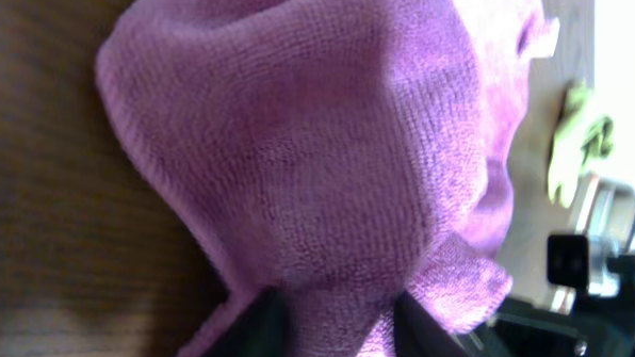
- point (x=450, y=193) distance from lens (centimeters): 9
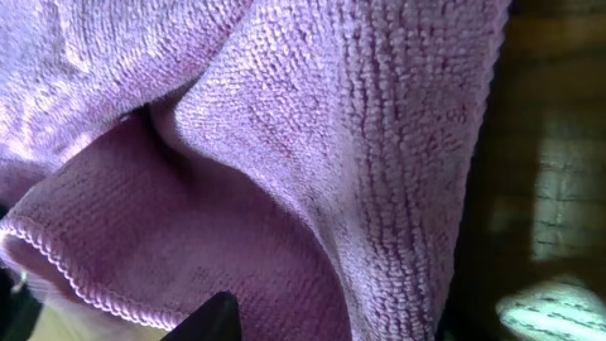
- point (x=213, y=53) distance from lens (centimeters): 11
